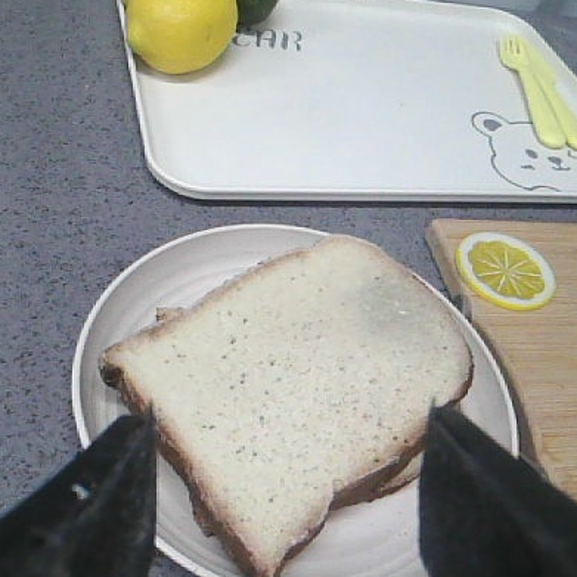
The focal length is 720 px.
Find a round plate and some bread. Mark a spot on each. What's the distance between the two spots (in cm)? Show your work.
Round plate: at (362, 564), depth ≈ 29.6 cm
Bread: at (292, 387), depth ≈ 29.4 cm
Gap across the image ≈ 7.7 cm
Depth gap = 29.6 − 29.4 = 0.2 cm
Distance = √(gap across the image² + depth gap²) = √(7.7² + 0.2²) = 7.7 cm
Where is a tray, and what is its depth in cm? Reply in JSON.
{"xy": [359, 96], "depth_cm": 54.8}
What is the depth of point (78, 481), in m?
0.090
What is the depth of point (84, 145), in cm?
43.8
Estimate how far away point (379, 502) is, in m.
0.318
